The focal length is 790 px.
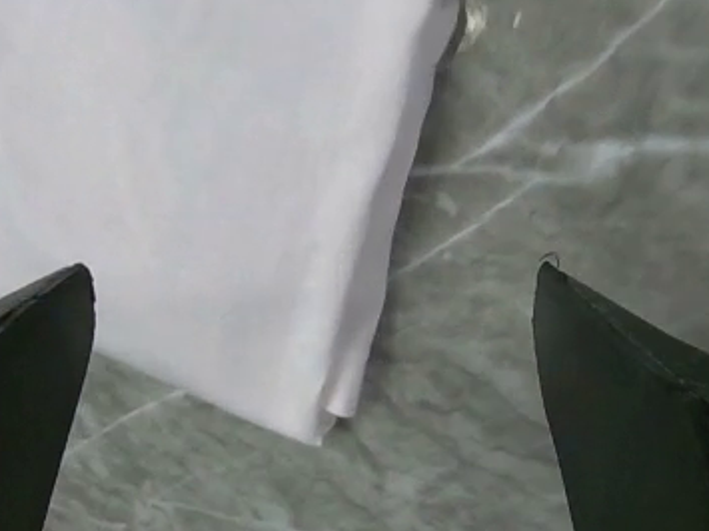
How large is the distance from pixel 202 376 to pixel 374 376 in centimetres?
6.3

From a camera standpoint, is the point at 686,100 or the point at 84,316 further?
the point at 686,100

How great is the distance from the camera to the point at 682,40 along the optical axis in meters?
0.25

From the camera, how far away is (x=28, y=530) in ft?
0.40

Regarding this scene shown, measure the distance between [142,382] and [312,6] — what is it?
0.17 m

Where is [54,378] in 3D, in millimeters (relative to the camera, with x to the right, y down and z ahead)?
(-50, 19, 131)

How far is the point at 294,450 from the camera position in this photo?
31.2cm

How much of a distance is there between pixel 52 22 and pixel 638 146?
8.46 inches

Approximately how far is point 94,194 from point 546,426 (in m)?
0.18

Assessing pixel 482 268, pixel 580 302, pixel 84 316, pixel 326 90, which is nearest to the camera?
pixel 580 302

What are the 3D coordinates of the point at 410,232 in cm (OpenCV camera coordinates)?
(2.0, -1.2, 28.7)

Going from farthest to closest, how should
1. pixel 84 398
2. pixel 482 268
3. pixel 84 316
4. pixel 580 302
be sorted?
pixel 84 398 > pixel 482 268 > pixel 84 316 > pixel 580 302

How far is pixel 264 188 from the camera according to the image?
0.860 feet

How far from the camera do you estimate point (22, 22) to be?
28.8 centimetres

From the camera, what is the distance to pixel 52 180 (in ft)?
0.93

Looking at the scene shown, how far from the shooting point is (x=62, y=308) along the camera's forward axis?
0.13 metres

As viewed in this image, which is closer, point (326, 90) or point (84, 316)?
point (84, 316)

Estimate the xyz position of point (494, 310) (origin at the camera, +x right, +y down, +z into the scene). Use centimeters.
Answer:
(4.9, 1.5, 28.2)

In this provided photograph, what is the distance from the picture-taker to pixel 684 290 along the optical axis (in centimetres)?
26.4

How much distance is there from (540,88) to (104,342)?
7.15 inches

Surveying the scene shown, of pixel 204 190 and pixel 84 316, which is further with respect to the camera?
pixel 204 190

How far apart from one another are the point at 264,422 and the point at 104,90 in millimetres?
133

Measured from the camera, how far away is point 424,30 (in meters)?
0.25
